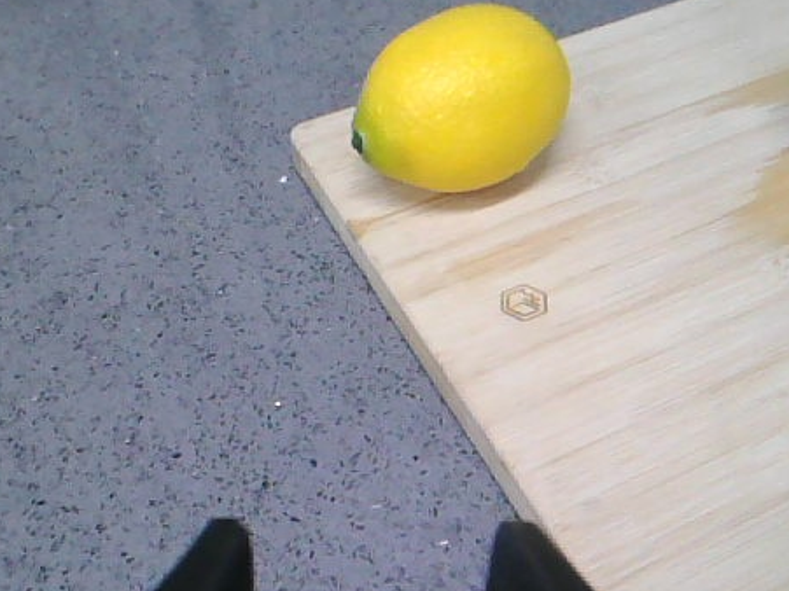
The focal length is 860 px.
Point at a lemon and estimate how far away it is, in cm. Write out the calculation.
Location: (464, 100)
Opposite edges: (372, 68), (559, 126)
Apparent span = √((559 − 372)² + (126 − 68)²) = 196 px
True span ≈ 7.3 cm
Depth = focal length × true span ÷ apparent span = 860 × 7.3 ÷ 196 = 32.0 cm
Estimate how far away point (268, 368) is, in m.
0.314
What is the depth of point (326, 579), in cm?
26.0
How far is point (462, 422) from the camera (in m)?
0.287
